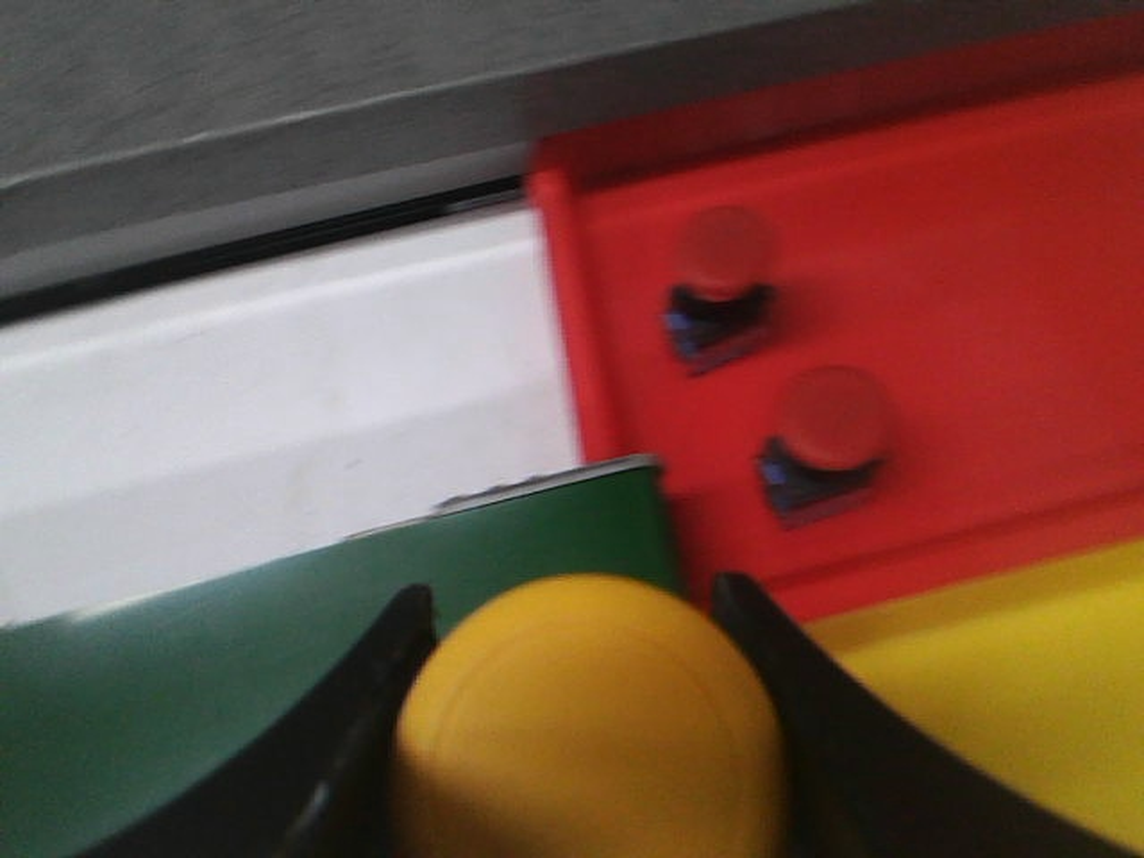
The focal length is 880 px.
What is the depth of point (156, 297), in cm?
43.7
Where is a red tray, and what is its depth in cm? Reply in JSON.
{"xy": [958, 249], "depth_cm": 40.8}
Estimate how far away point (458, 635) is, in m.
0.09
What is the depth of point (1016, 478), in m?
0.36
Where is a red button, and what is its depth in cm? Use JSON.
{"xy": [835, 406], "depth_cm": 30.0}
